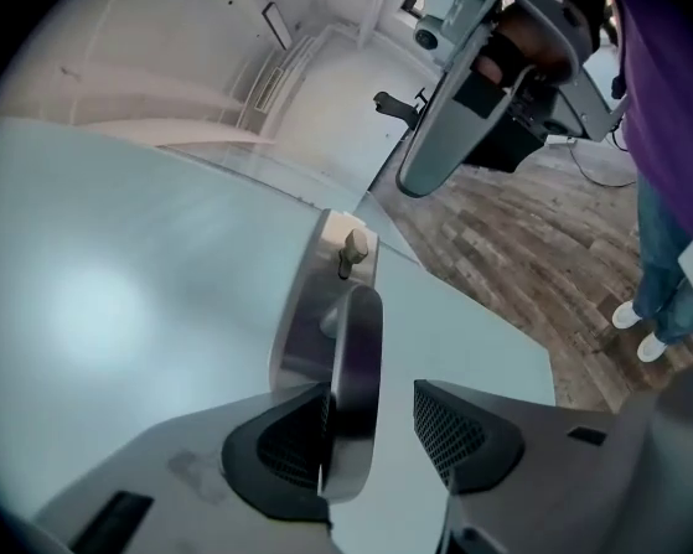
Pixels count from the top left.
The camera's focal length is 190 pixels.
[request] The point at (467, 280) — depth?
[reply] 1053 millimeters
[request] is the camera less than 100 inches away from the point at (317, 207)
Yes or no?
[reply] yes
